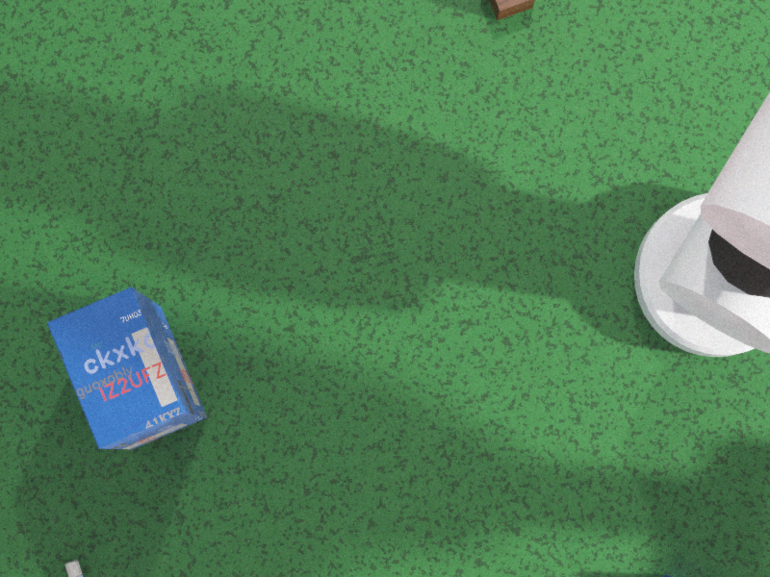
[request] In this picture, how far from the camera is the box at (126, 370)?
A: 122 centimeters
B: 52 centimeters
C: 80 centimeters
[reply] A
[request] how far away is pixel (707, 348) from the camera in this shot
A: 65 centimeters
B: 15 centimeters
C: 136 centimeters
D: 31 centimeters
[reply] C
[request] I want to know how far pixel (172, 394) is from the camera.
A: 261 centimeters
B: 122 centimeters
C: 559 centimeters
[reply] B
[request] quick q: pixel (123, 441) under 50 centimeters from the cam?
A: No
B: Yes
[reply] A
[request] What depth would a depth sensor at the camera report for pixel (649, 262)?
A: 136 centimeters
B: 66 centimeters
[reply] A
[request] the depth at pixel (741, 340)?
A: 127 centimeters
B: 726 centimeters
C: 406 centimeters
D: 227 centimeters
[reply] A
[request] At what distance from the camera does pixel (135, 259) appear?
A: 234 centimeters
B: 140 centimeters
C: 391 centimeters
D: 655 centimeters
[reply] B
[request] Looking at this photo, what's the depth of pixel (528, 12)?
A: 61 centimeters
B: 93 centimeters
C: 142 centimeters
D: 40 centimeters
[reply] C
